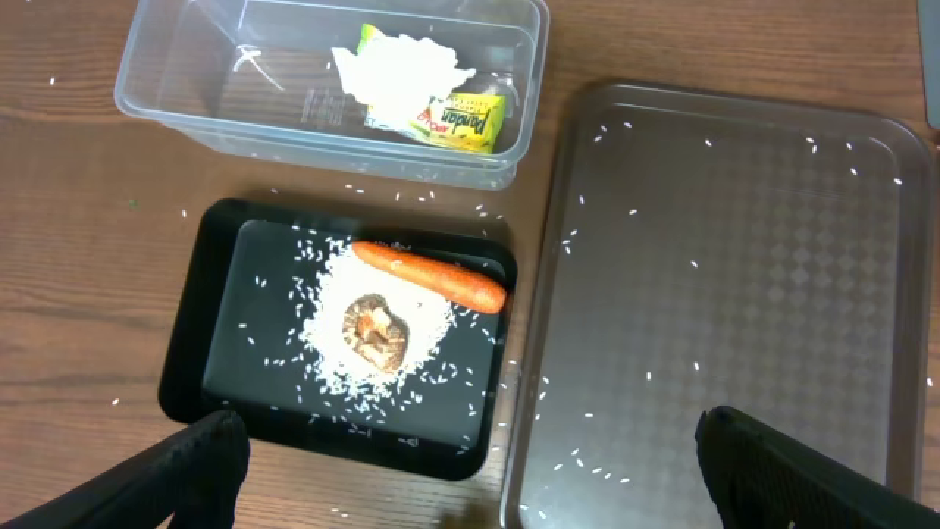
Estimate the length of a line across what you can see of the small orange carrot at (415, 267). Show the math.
Real size ≈ 14.0 cm
Opposite edges: (353, 243), (503, 302)
Size in the image = √((503 - 353)² + (302 - 243)²) = 161 px
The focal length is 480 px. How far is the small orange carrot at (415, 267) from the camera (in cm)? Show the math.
Depth = focal length × real size / size in the image = 480 × 14.0 / 161 = 41.7 cm
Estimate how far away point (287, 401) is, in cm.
40.9
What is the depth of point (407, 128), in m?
0.416
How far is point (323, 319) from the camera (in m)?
0.416
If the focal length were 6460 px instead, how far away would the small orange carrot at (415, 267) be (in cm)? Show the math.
Depth = focal length × real size / size in the image = 6460 × 14.0 / 161 = 561.7 cm
